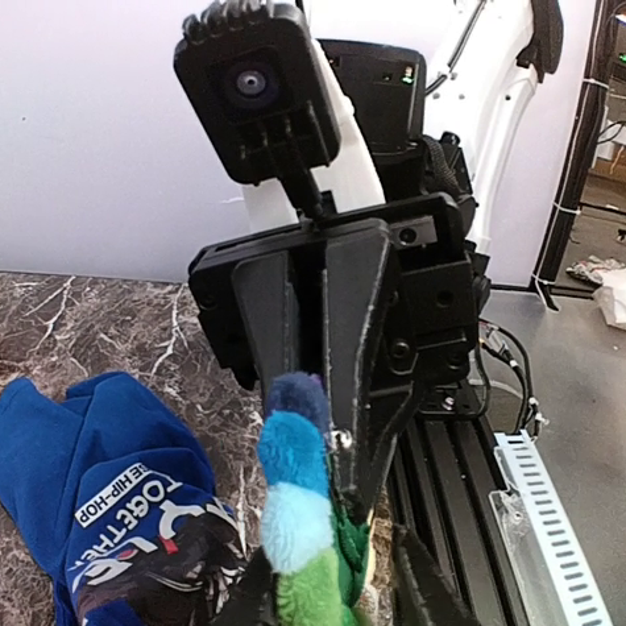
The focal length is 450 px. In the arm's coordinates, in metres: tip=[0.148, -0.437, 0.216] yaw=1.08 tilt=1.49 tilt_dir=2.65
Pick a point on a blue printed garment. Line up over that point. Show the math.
Blue printed garment: at (100, 477)
Spot straight below the gripper: (332, 553)
Error right in the picture ~ -0.137 m
Error up in the picture ~ 0.117 m
Picture right, in the arm's axes = (cos(yaw), sin(yaw)) = (cos(1.08), sin(1.08)) = (0.471, 0.882)
Picture up, in the arm's axes = (-sin(yaw), cos(yaw)) = (-0.882, 0.471)
Move = error right * picture right + error up * picture up = -0.137 * (0.471, 0.882) + 0.117 * (-0.882, 0.471) = (-0.168, -0.066) m
Goal = tip + move = (0.148, -0.437) + (-0.168, -0.066) = (-0.020, -0.503) m
Length of the move = sqrt((-0.168)**2 + (-0.066)**2) = 0.180 m
Lined up already (within 0.02 m)? 0.180 >= 0.02, so no
